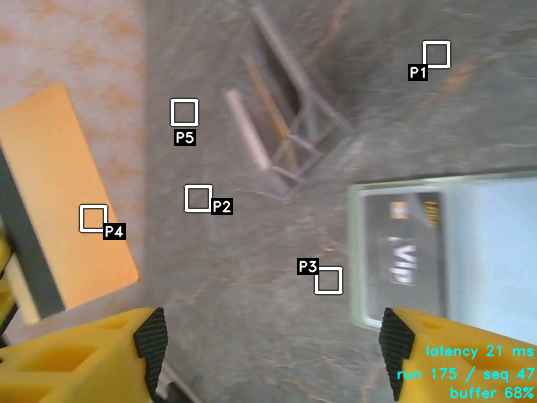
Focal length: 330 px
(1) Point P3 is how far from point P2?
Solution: 236 mm
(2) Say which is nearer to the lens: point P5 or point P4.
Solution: point P4
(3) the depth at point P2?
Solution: 441 mm
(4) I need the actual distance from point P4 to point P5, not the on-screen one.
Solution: 372 mm
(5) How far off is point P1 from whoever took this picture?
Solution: 199 mm
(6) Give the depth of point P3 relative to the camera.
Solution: 267 mm
